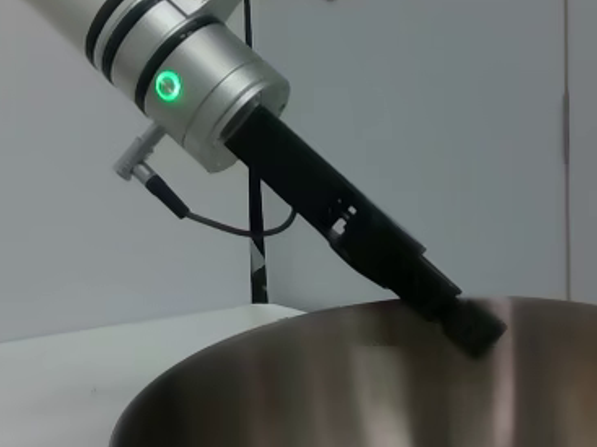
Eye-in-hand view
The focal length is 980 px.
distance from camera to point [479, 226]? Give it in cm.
80.9 centimetres or so.
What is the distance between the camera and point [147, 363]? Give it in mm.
Roughly 848 millimetres.
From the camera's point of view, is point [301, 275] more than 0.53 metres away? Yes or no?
Yes.
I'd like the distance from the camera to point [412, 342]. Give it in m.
Estimated at 0.469 metres.
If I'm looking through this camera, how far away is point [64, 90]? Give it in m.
About 0.929 metres.
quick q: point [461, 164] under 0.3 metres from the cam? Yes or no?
No.
